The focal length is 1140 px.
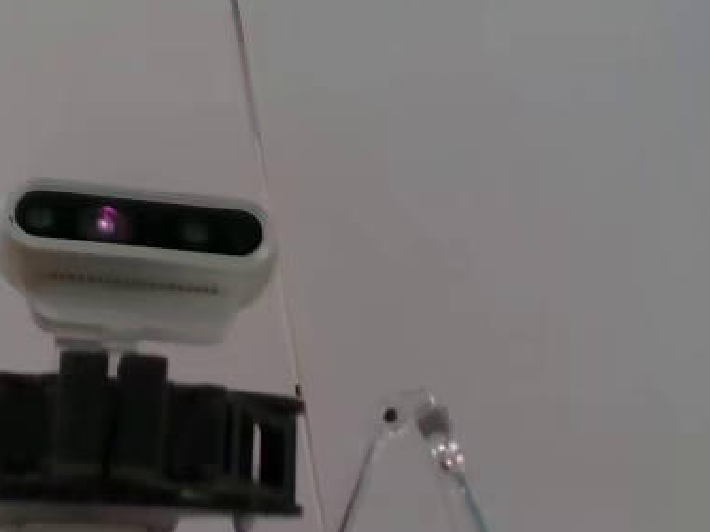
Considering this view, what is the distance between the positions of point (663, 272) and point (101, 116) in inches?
15.68

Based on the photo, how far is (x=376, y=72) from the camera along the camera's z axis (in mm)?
794

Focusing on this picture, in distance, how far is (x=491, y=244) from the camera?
790 millimetres

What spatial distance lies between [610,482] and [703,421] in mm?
74

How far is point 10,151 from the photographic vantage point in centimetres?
76.9

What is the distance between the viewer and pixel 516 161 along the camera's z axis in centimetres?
79.6

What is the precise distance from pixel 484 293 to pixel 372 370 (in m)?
0.09

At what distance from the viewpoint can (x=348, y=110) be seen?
0.79 metres

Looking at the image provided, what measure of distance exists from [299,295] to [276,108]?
13.0 centimetres

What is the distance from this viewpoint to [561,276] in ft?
2.60

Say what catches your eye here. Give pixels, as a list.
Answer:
- glasses [420,419]

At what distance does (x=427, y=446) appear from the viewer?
77.4cm

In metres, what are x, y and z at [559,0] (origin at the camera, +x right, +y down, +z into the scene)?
(0.141, -0.183, 0.808)

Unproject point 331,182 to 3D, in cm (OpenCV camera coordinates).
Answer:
(-1.6, -5.8, 78.5)

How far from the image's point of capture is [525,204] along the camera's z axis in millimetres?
794
